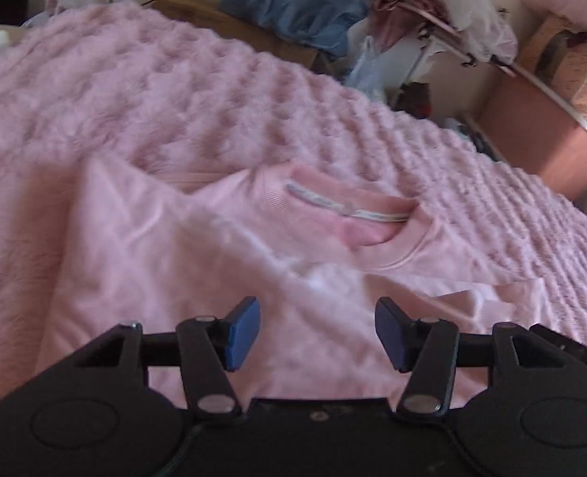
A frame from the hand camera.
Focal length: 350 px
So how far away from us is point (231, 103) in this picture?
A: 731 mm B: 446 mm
B
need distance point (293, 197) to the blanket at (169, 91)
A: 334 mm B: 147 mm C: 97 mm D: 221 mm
D
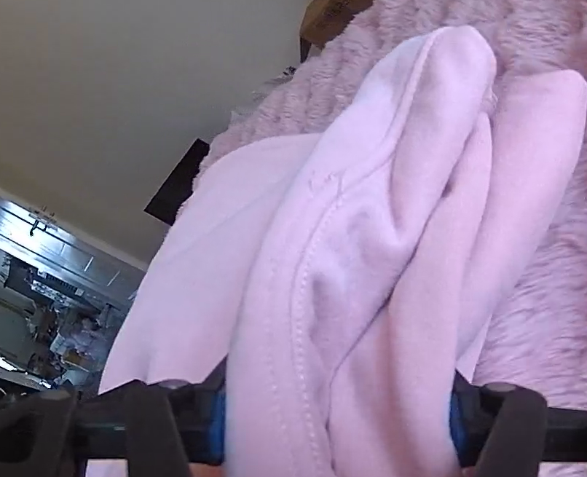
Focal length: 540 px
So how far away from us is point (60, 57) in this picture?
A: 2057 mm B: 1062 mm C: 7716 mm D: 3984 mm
A
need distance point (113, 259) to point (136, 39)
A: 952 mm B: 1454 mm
B
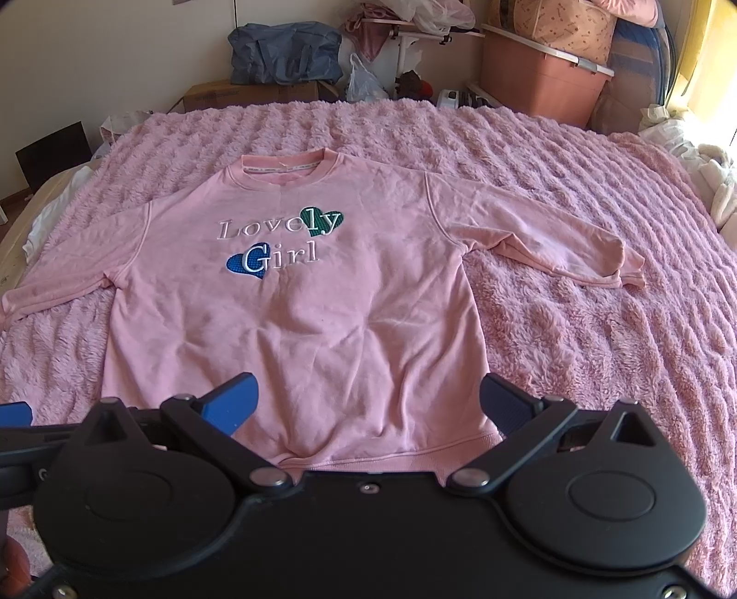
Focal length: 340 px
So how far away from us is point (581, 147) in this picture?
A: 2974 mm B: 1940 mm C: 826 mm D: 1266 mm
C
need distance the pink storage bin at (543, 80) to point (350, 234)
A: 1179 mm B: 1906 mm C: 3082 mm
A
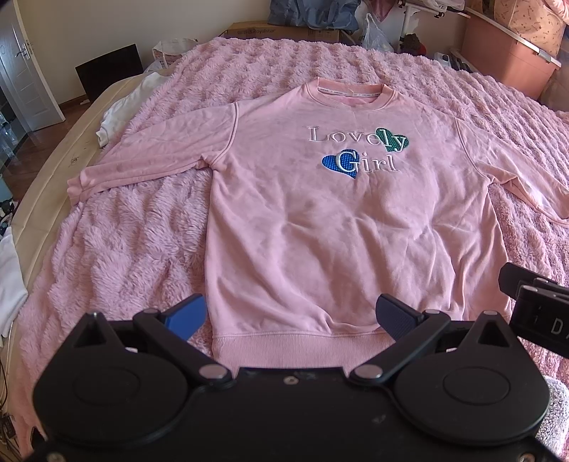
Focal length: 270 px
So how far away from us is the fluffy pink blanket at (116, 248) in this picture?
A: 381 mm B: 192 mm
A
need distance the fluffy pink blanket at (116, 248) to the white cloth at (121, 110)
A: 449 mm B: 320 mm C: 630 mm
C
